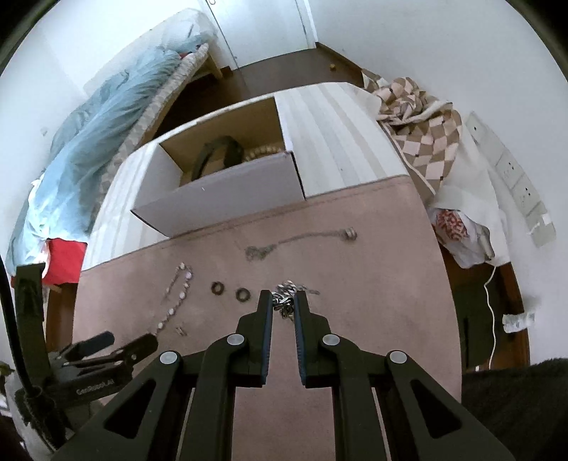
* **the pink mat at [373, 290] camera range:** 170 mm.
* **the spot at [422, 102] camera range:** 567 mm.
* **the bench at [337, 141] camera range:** 255 mm.
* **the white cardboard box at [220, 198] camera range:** 202 mm.
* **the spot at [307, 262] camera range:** 197 mm.
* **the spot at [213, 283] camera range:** 209 mm.
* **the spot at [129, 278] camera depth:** 248 mm.
